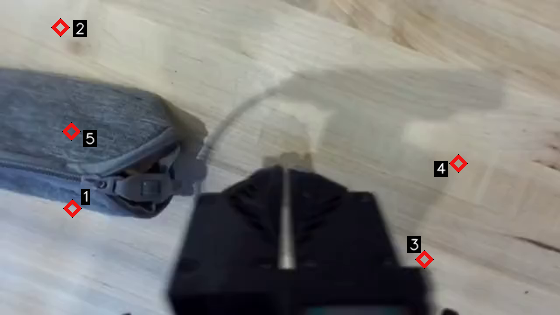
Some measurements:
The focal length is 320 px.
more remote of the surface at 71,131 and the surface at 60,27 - the surface at 60,27
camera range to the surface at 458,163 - 25.0 centimeters
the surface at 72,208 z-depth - 27.3 centimeters
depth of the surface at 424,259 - 26.4 centimeters
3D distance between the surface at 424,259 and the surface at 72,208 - 30.0 centimeters
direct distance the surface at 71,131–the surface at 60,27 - 11.0 centimeters
